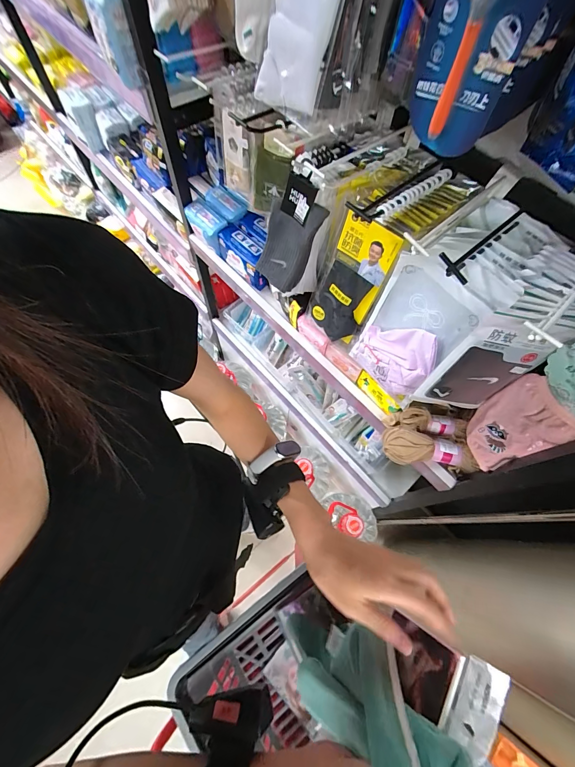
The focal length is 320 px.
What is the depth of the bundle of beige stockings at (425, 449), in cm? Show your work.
Edges: (382, 441), (478, 467)
Real size ≈ 19.0 cm
Size in pixels = √((478 − 382)² + (467 − 441)²) = 99 px
Depth = focal length × real size / size in pixels = 320 × 19.0 / 99 = 61.4 cm
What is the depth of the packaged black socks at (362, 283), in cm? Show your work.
Edges: (378, 222), (324, 333)
Real size ≈ 20.8 cm
Size in pixels = √((378 − 324)² + (333 − 222)²) = 123 px
Depth = focal length × real size / size in pixels = 320 × 20.8 / 123 = 54.1 cm
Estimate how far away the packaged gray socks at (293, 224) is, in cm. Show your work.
Edges: (312, 184), (269, 284)
Real size ≈ 19.4 cm
Size in pixels = √((312 − 269)² + (284 − 184)²) = 109 px
Depth = focal length × real size / size in pixels = 320 × 19.4 / 109 = 57.0 cm
